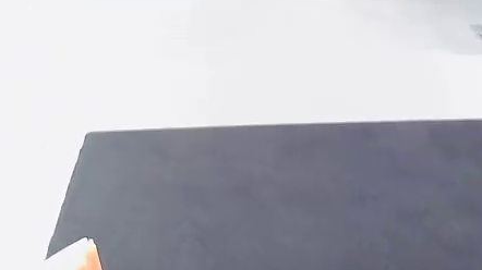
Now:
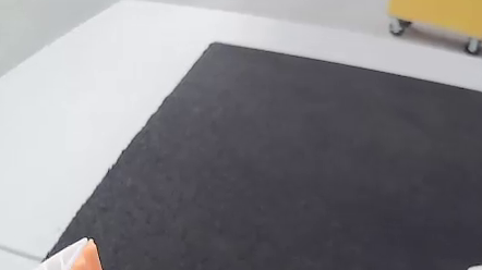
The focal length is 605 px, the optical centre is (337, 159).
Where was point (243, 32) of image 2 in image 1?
[119, 100]
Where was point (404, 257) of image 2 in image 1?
out of view
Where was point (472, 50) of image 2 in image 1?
out of view
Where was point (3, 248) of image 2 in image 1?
out of view
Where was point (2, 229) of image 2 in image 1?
out of view
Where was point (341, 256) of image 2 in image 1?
out of view
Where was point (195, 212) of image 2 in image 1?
out of view
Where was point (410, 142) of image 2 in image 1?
[311, 240]
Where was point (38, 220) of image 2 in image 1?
out of view
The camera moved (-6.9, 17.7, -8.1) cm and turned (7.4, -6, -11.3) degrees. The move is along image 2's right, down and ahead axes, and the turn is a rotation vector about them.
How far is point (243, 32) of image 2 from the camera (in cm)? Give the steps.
Same point in image 1: (119, 100)
Lens distortion: too large to triangulate
Depth by eye ≈ 95.8 cm
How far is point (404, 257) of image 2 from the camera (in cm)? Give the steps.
Same point in image 1: out of view, so can't triangulate
Depth by eye ≈ 47.3 cm
